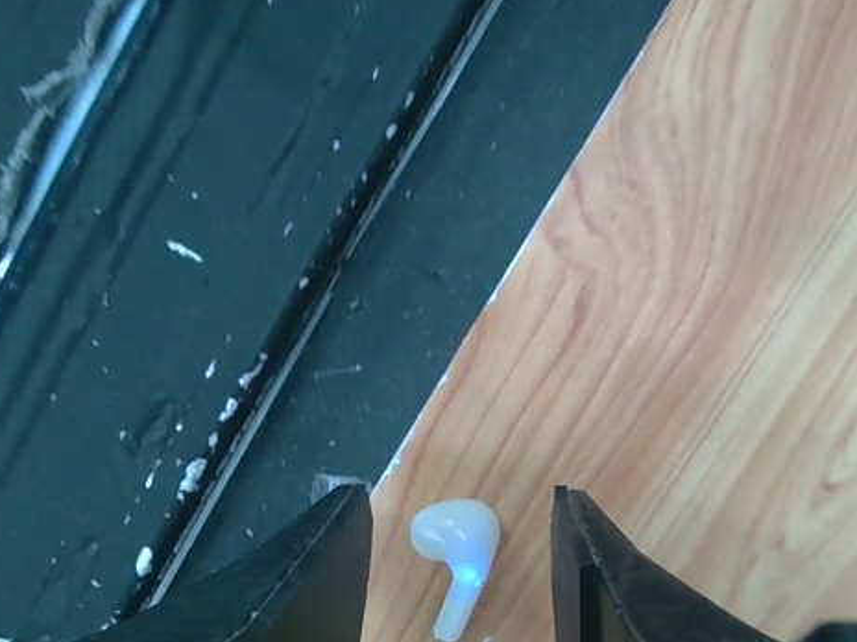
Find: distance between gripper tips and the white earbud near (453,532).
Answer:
Roughly 2.2cm.
